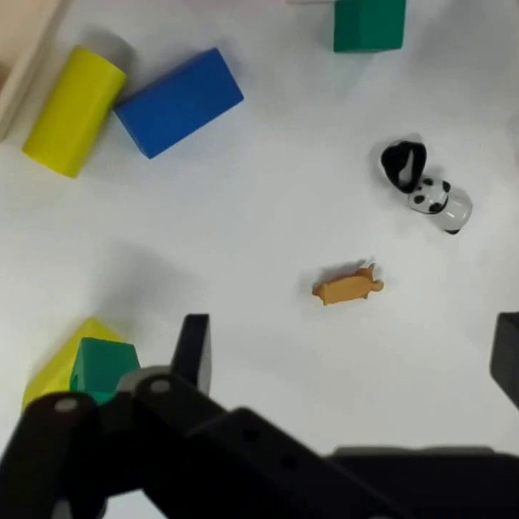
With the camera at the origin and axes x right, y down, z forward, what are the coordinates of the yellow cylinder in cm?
-8.7, -7.3, 25.6
